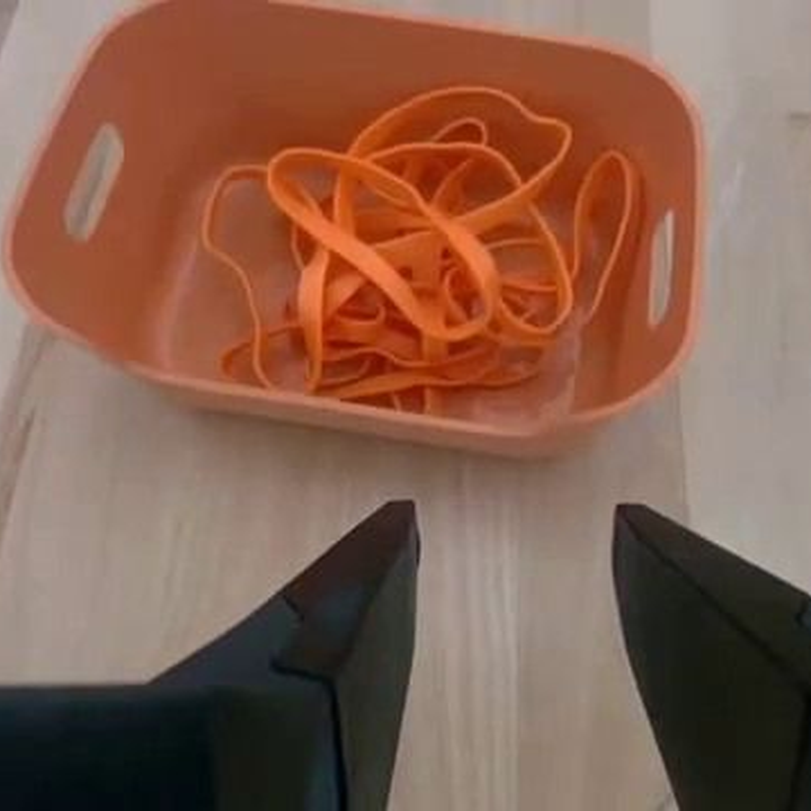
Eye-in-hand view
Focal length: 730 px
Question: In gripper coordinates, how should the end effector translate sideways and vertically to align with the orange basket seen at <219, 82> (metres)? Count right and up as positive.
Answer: -0.077, 0.070

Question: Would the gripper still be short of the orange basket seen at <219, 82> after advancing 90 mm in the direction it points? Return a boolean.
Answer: True

